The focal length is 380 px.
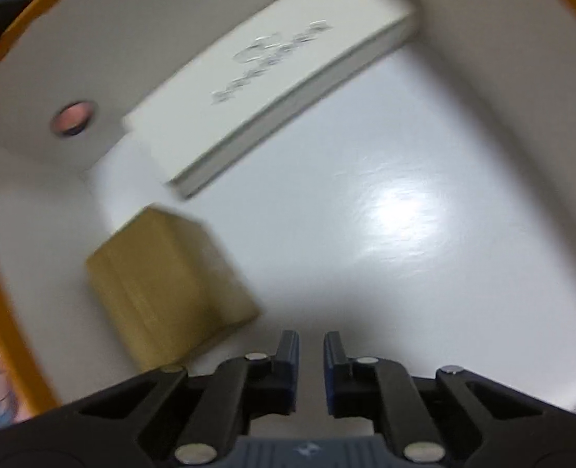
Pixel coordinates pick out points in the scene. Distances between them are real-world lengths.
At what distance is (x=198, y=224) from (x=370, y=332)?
4.64 inches

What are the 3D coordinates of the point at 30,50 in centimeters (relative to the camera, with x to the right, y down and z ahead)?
(-12.0, -8.6, 13.7)

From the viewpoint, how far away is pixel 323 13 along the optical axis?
0.209 metres

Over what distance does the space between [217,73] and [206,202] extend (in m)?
0.081

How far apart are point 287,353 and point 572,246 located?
7.72 inches

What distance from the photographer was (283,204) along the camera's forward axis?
0.776 ft

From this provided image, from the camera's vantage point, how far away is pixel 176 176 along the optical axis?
21.8 centimetres

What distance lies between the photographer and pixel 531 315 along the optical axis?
0.199 m

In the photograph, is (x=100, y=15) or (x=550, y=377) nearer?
(x=100, y=15)

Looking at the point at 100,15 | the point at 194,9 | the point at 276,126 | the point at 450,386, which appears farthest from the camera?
the point at 276,126

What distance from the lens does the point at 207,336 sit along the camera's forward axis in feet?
0.553

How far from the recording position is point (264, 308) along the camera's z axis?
231 millimetres

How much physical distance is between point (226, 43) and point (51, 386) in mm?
208

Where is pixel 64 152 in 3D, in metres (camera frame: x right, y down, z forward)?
(-0.140, -0.052, 0.212)

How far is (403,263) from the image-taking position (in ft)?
0.721

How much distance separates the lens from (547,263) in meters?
0.197

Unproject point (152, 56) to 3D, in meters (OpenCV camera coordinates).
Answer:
(-0.078, -0.101, 0.198)

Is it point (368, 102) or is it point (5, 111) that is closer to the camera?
point (5, 111)

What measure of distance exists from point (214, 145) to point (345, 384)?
162 mm

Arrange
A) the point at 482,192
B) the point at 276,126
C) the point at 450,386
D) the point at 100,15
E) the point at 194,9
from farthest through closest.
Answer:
the point at 276,126 > the point at 482,192 > the point at 194,9 > the point at 100,15 > the point at 450,386

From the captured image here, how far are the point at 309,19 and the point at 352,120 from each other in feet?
0.225

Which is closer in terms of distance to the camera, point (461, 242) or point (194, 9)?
point (194, 9)

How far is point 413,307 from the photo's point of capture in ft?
0.709
